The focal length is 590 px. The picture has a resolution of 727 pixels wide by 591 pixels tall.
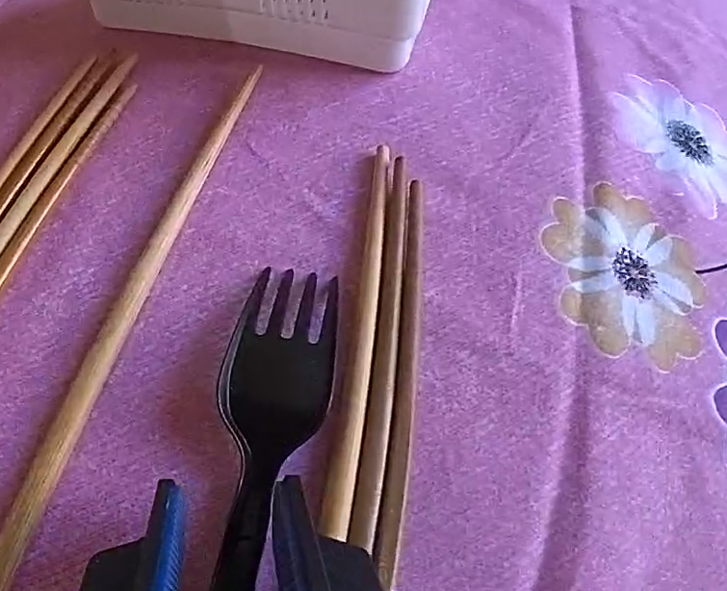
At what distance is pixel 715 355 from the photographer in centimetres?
16.7

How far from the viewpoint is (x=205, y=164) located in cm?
17.5

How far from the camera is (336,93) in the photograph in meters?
0.201

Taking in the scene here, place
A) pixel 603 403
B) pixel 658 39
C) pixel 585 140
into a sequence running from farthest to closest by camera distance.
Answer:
pixel 658 39, pixel 585 140, pixel 603 403

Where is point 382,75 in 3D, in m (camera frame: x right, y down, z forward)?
(0.010, -0.080, 0.209)

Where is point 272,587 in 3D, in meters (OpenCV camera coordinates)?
(-0.019, 0.066, 0.122)

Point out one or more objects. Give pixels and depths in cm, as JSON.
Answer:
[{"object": "black fork", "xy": [273, 378], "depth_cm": 13.8}]

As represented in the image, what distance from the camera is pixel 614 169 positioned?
19.7 centimetres

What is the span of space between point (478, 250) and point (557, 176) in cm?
4.6

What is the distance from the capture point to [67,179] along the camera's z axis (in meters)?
0.172

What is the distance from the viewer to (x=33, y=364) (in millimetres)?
142

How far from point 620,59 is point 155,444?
24.4 cm

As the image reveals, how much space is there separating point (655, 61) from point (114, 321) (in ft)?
0.842

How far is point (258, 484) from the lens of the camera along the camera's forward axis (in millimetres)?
129

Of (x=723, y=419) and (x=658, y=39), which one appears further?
(x=658, y=39)

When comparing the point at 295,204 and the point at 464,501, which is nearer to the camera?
the point at 464,501

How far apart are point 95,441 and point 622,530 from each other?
139mm

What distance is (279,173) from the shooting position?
0.180 meters
